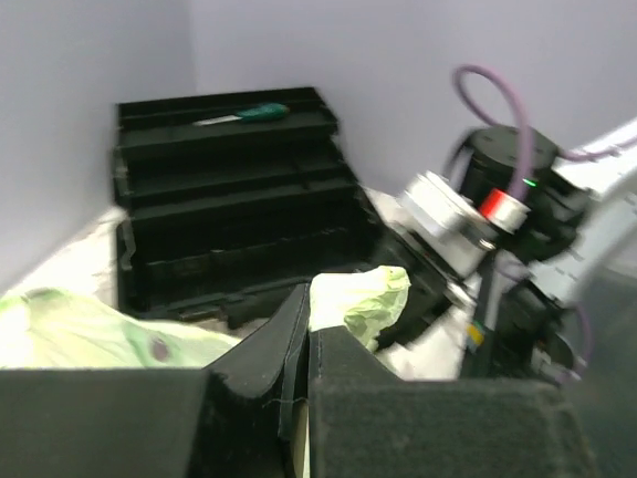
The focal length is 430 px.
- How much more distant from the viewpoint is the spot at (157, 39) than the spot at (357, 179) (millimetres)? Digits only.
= 112
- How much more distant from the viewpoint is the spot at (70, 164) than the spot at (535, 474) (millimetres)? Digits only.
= 730
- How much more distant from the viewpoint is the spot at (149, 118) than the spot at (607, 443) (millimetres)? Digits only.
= 158
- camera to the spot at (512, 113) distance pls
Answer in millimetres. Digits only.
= 770
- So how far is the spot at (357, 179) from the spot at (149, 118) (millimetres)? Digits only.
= 374
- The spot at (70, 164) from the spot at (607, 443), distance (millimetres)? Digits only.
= 958
